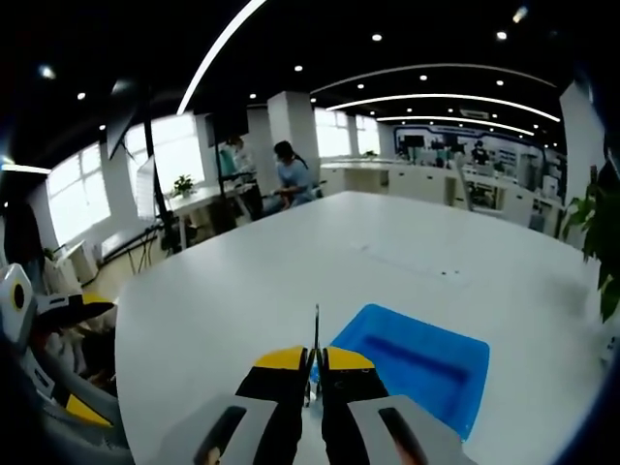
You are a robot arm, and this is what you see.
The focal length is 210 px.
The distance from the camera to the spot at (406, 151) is 4.53 m.
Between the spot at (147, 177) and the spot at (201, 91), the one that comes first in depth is the spot at (147, 177).
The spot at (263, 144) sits 4.27 m from the camera.
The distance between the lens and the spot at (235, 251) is 0.56 m.
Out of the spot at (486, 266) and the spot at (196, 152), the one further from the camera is the spot at (196, 152).
